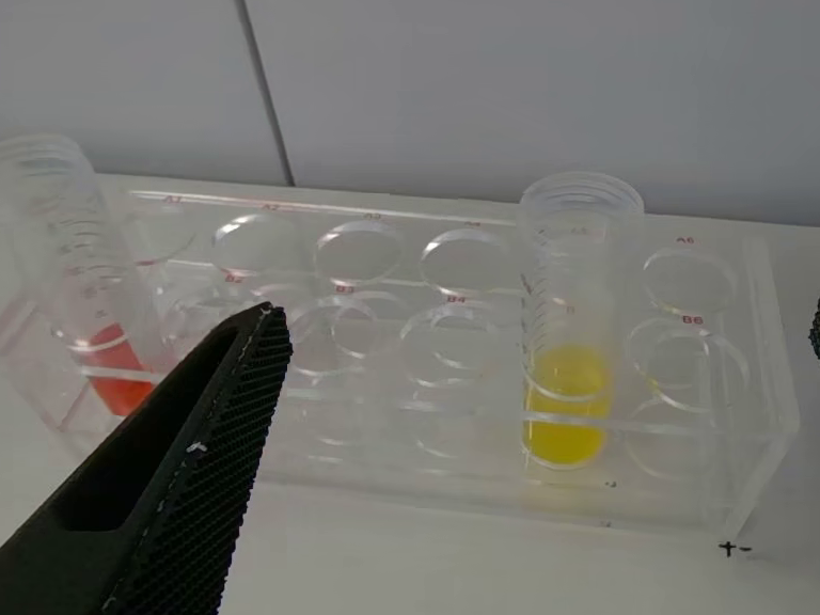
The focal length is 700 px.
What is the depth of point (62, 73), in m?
0.345
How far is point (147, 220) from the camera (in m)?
0.256
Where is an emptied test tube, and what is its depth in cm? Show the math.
Position in the image: (29, 174)
Edge pixels: (30, 295), (123, 241)
Size in the image = sqrt((123 - 30)**2 + (295 - 241)**2) = 108 px
Actual size ~ 3.0 cm
Distance from the camera = focal length * actual size / size in the image = 700 * 3.0 / 108 = 19.4 cm
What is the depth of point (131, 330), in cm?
21.4
